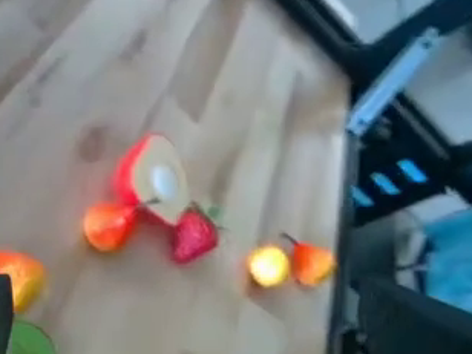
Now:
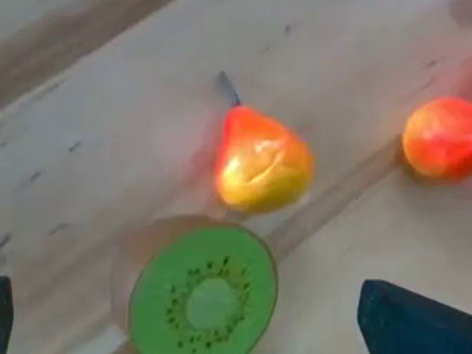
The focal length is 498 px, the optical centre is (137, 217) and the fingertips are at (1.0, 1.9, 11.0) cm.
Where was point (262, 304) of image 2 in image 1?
out of view
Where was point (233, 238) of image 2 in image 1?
[17, 328]
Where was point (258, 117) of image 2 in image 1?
out of view
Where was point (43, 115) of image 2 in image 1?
out of view
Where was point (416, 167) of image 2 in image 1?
[100, 248]
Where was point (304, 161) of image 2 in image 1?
[37, 269]
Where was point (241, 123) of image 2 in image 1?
out of view
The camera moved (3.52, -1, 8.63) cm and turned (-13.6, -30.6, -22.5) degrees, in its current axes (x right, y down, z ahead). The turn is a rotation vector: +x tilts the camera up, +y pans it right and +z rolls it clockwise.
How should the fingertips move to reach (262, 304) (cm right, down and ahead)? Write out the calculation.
Match in image 1: out of view, so can't triangulate
Estimated depth ~ 15.3 cm
Right of the camera = (x - centre x) * depth / focal length = (262 - 137) * 15.3 / 498 = 3.8 cm
Down from the camera = (y - centre y) * depth / focal length = (304 - 217) * 15.3 / 498 = 2.7 cm
From the fingertips = (right, down, depth) - fingertips = (3.8, 2.7, 15.3) - (1.0, 1.9, 11.0) = (2.8, 0.8, 4.3) cm
Between the fingers? no
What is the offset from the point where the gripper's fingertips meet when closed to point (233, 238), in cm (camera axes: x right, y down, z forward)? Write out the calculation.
Match in image 1: (17, 328)
Lens distortion: small
Without the rotation = (17, 328) rotated by (13.6, 30.6, 22.5) degrees = (274, 208)
Parallax in x = 274 - 233 = 41 px
Pixels from centre = 274 - 137 = 137 px
Depth = (focal length * move right - pixels from centre * move ahead) / parallax = (498 * 3.52 - 137 * 8.63) / 41 = (1752.96 - 1182.31) / 41 = 570.65 / 41 = 13.9 cm
Right of the camera = (x - centre x) * depth / focal length = (233 - 137) * 13.9 / 498 = 2.7 cm
Down from the camera = (y - centre y) * depth / focal length = (238 - 217) * 13.9 / 498 = 0.6 cm
From the fingertips = (right, down, depth) - fingertips = (2.7, 0.6, 13.9) - (1.0, 1.9, 11.0) = (1.7, -1.3, 2.9) cm
Between the fingers? no
